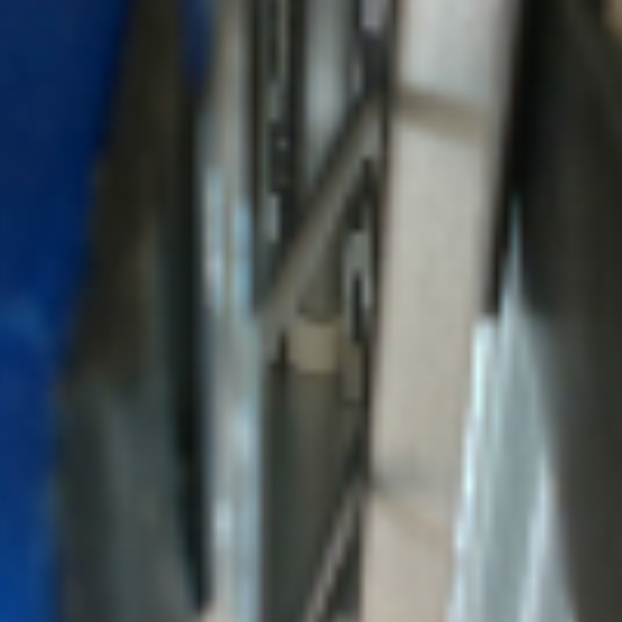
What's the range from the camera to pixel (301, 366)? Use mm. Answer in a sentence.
Looking through the camera, pixel (301, 366) is about 300 mm away.
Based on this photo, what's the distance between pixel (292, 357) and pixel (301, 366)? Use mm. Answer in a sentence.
The vector from pixel (292, 357) to pixel (301, 366) has a length of 3 mm.
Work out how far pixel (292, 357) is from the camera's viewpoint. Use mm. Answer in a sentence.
Measured from the camera, pixel (292, 357) is 301 mm away.
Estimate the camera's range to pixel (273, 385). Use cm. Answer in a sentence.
Looking through the camera, pixel (273, 385) is about 29.6 cm away.
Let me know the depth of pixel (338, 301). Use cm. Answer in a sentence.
Looking through the camera, pixel (338, 301) is about 29.4 cm away.
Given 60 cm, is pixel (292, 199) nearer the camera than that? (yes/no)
yes
